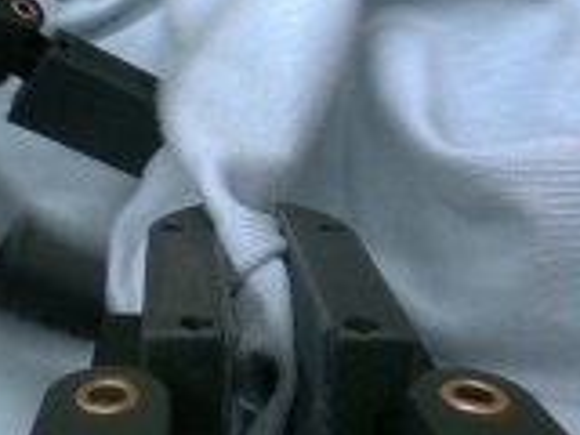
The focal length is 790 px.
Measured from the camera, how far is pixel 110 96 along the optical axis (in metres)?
0.167

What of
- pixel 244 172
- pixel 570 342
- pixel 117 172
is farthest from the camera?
pixel 117 172

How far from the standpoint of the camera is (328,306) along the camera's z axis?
8.2cm

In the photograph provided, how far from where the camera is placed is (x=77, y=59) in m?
0.163

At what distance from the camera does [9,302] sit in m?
0.114

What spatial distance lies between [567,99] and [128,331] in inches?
4.52

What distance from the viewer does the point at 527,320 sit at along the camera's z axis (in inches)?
5.50

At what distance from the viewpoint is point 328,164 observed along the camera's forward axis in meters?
0.167

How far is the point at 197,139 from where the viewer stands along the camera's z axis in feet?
0.389

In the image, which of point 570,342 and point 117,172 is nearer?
point 570,342

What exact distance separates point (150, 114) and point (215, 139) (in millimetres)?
59

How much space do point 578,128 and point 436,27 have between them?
3.5 centimetres

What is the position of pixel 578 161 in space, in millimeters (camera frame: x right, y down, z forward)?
(44, -9, 131)

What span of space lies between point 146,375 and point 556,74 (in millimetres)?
129

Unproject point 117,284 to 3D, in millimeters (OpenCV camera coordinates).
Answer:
(-28, 11, 125)

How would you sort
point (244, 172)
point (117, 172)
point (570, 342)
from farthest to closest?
point (117, 172)
point (570, 342)
point (244, 172)

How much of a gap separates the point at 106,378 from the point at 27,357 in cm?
9.5

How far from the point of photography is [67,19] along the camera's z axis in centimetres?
22.1

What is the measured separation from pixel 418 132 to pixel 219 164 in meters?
0.052

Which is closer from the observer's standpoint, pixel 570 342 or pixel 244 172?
pixel 244 172

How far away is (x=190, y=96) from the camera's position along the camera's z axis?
0.425ft

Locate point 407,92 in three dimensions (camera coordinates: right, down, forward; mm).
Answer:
(22, -24, 161)
